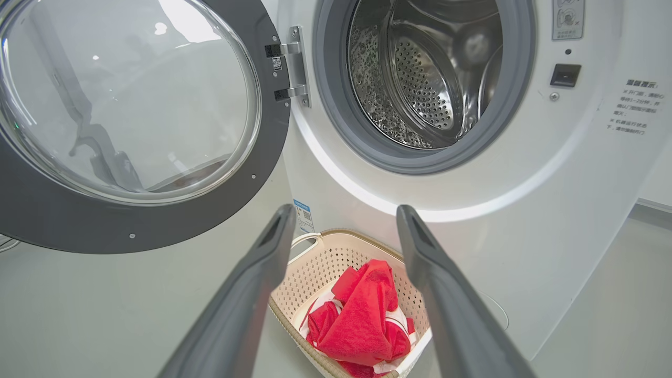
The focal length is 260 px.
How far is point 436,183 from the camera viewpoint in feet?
1.27

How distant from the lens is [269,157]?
465 millimetres

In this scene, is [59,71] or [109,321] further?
[109,321]

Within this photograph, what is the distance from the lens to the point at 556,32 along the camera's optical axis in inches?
9.22

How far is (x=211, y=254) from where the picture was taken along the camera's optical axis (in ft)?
2.32

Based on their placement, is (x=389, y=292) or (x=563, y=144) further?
(x=389, y=292)

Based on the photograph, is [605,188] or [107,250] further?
[107,250]

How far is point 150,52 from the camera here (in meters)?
0.32

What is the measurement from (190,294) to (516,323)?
651mm

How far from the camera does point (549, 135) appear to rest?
27.2cm

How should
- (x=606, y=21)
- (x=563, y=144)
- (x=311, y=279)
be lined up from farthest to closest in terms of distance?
(x=311, y=279)
(x=563, y=144)
(x=606, y=21)

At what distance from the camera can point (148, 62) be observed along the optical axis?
31.9cm

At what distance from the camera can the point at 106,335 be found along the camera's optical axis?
1.694ft

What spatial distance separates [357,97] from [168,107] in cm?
29.6

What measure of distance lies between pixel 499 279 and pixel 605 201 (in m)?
0.17

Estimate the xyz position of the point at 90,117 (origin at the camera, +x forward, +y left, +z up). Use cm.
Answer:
(30.5, 30.1, 11.3)

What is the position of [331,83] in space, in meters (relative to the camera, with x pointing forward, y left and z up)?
(0.434, 0.008, 0.212)

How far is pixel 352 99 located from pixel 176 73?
26.7 centimetres

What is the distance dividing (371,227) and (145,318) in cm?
52.4

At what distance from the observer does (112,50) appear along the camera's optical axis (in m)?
0.29

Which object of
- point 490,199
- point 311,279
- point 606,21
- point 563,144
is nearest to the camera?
point 606,21

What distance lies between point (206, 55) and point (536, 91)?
409mm

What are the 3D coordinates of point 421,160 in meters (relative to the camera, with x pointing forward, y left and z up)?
(0.381, -0.126, 0.072)
